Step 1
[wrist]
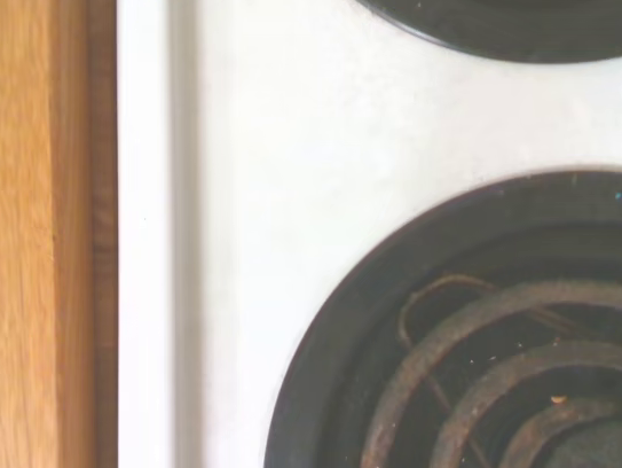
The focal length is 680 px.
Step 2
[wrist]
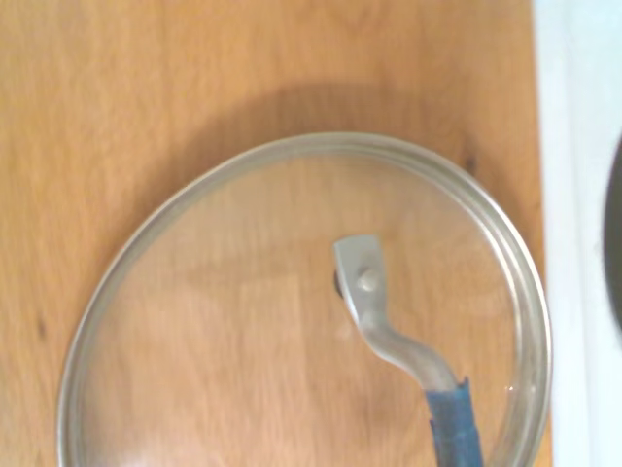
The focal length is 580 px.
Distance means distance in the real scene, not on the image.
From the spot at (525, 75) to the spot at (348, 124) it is 8.1 centimeters.
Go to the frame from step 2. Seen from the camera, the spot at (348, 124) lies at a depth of 20.7 centimeters.
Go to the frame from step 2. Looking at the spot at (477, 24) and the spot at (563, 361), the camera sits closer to the spot at (477, 24).
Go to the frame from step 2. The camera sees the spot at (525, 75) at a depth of 23.5 centimeters.
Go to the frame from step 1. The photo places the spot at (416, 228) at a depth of 21.4 centimeters.
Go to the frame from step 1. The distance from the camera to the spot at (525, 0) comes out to 21.8 centimeters.
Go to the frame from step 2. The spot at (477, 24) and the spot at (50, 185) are 16.2 centimeters apart.
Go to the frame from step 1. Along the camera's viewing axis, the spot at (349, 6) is 22.1 centimeters out.
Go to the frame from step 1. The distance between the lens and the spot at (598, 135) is 21.6 centimeters.
